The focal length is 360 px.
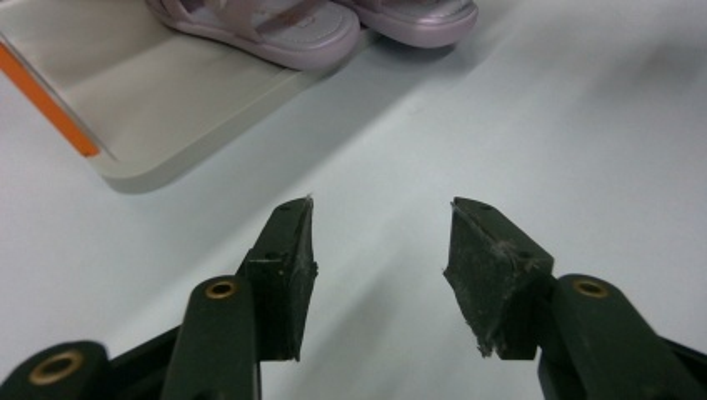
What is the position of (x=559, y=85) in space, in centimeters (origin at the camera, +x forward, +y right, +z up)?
(20.7, 11.8, 6.6)

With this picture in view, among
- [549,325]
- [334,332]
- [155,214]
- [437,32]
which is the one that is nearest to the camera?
[549,325]

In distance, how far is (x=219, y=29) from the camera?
0.741 feet

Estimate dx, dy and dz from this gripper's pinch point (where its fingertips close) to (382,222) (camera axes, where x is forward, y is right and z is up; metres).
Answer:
(0.047, 0.003, -0.002)

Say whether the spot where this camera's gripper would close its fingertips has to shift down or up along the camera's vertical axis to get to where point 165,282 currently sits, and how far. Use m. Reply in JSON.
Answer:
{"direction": "down", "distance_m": 0.026}

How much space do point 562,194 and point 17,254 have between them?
245 millimetres

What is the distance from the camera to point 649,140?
18.0 cm

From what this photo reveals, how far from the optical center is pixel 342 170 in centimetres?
17.8

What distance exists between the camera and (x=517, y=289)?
0.068 meters

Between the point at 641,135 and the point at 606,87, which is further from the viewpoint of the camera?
the point at 606,87

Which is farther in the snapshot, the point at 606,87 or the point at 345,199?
the point at 606,87

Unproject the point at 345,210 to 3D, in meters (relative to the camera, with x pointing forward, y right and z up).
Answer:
(0.164, -0.003, -0.005)

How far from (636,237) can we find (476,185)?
0.068 m

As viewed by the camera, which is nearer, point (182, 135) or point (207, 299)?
point (207, 299)

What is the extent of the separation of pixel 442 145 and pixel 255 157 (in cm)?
9.5

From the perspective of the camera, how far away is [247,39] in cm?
21.3

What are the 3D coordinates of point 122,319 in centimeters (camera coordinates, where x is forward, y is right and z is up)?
(14.0, -9.0, -4.6)

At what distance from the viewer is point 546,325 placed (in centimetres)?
6.6

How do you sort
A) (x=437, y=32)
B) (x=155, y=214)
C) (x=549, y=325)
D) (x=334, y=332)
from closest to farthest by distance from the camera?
(x=549, y=325)
(x=334, y=332)
(x=155, y=214)
(x=437, y=32)

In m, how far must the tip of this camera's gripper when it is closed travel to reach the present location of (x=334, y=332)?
0.050

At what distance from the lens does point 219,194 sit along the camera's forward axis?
0.565ft

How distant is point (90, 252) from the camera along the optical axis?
0.157m

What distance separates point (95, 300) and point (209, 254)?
0.047 meters

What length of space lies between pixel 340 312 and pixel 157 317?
0.072m

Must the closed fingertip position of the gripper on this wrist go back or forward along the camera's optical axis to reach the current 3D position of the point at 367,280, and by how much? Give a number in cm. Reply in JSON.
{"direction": "forward", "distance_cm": 3.2}

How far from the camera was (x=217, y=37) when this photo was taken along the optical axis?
22.8 cm

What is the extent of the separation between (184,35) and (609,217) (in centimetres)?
26.8
